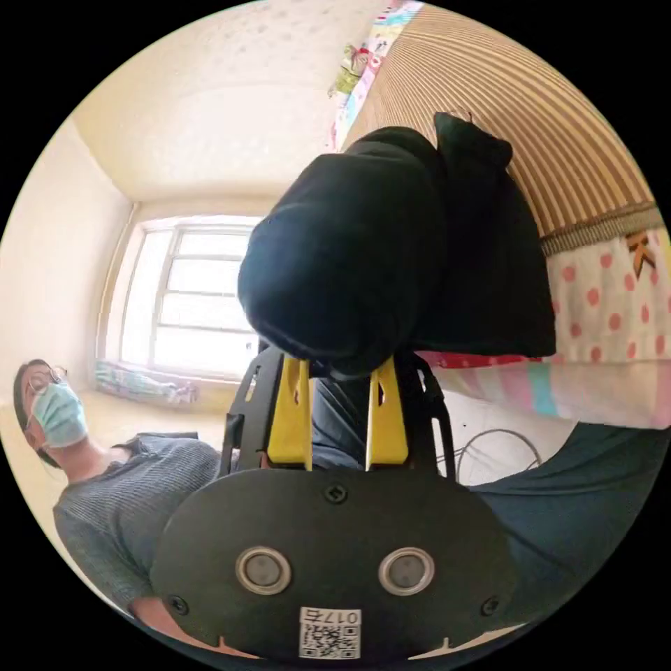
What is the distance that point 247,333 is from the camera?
206.9 cm

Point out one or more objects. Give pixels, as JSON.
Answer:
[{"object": "bundled pants", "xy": [363, 258]}]
